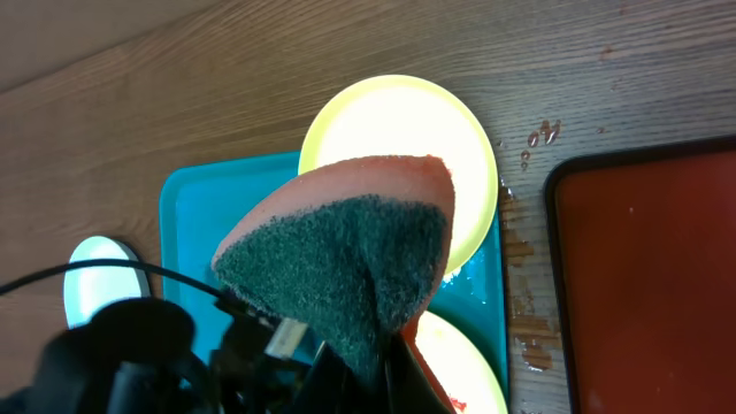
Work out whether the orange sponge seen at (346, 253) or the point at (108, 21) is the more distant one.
point at (108, 21)
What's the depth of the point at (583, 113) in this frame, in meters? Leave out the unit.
0.288
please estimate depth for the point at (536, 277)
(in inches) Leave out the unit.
12.0
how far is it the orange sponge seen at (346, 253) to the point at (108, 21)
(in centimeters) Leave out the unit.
66.4
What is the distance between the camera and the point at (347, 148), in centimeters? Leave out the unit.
35.4
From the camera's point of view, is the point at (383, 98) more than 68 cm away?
No.
